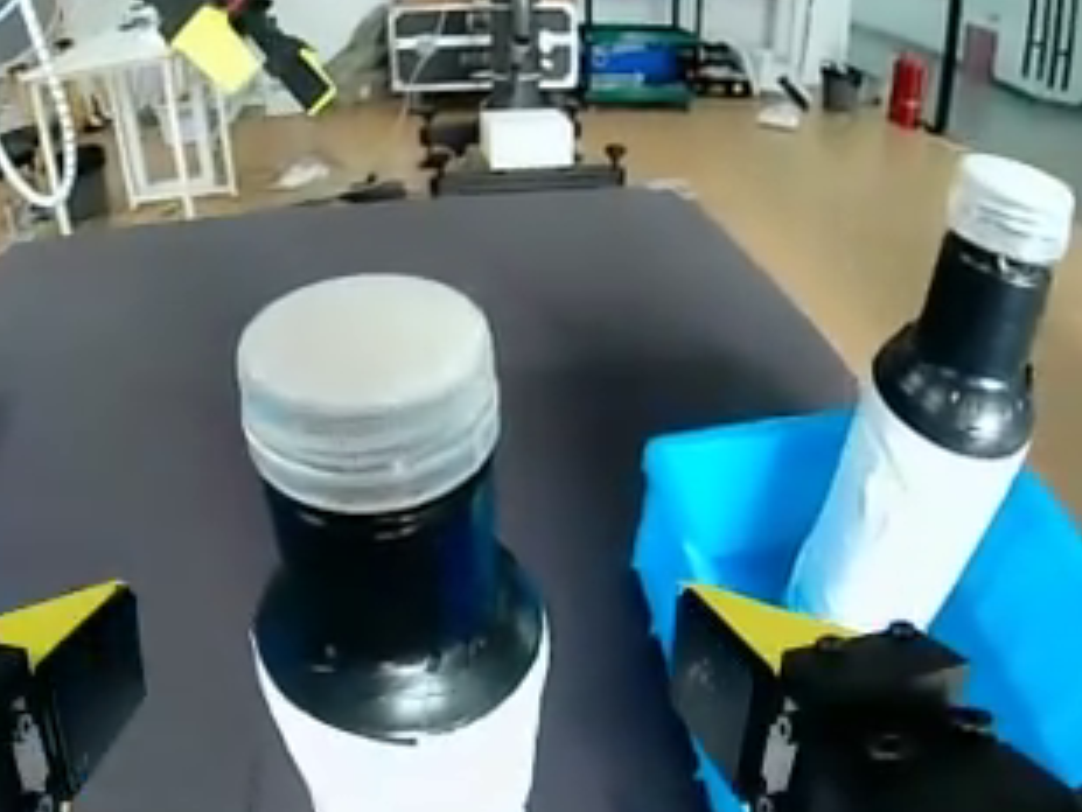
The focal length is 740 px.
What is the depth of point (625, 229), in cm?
61.5
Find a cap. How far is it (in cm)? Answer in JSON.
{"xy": [365, 376], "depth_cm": 10.4}
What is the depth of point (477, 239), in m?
0.606
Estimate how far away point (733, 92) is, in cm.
402.0
